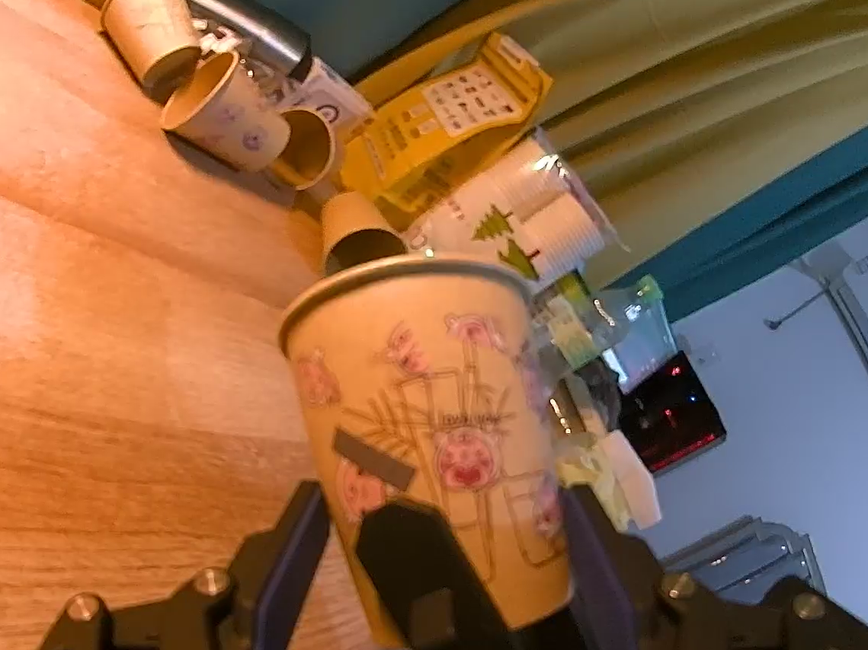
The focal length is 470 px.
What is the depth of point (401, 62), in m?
0.470
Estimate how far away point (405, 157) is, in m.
0.465
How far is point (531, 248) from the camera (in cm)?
44.9
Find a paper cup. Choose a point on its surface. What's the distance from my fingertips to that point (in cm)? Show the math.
Where the fingertips would meet: pixel (441, 499), depth ≈ 13.1 cm
Paper cup: pixel (409, 356), depth ≈ 9.8 cm
Ahead = object depth − fingertip depth = 9.8 − 13.1 = -3.3 cm
Right of the fingertips ≈ -0.7 cm
Down from the fingertips ≈ -3.9 cm
Total distance = √(ahead² + right² + down²) = √((-3.3)² + (-0.7)² + (-3.9)²) = 5.2 cm
